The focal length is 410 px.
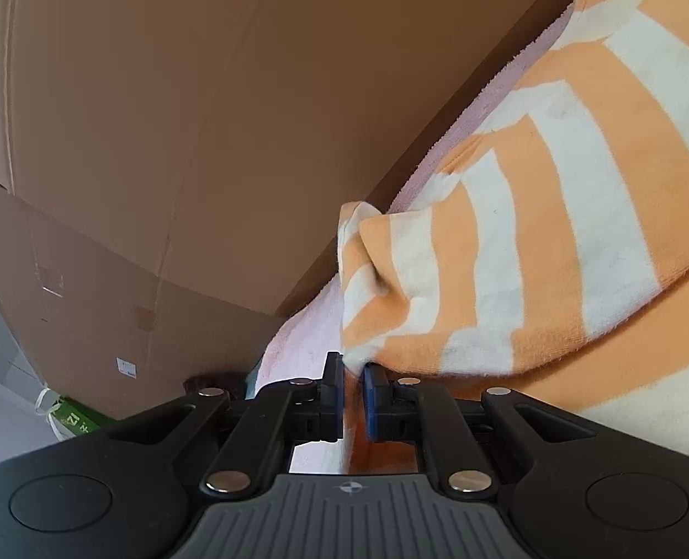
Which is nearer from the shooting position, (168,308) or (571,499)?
(571,499)

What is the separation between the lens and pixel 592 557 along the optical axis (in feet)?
0.12

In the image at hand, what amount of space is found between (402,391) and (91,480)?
0.08m

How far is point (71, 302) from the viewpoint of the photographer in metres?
0.55

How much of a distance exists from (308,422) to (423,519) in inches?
1.89

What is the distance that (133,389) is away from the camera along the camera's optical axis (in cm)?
82.2

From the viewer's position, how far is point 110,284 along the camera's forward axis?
478 mm

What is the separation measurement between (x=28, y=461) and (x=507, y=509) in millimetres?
82

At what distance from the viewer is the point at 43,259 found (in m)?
0.46

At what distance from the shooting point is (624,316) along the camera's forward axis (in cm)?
9.0

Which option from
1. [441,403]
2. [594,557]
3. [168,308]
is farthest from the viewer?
[168,308]

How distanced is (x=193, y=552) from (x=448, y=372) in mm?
96

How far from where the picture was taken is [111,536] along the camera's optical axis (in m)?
0.04

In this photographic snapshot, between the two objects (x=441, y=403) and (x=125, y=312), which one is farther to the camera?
(x=125, y=312)

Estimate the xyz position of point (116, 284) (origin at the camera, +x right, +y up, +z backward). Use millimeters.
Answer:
(-293, -7, -472)

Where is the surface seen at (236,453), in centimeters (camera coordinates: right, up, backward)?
(-1.9, -3.1, -6.7)

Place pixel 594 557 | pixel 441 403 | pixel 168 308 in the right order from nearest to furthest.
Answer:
1. pixel 594 557
2. pixel 441 403
3. pixel 168 308

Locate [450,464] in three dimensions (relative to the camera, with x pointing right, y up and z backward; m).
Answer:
(0.018, -0.032, -0.064)

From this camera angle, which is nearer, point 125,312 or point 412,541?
point 412,541

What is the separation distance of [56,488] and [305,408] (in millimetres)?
61

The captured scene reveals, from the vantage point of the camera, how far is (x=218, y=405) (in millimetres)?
85

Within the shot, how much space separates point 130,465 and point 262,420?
2.9 cm

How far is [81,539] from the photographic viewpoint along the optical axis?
40 mm
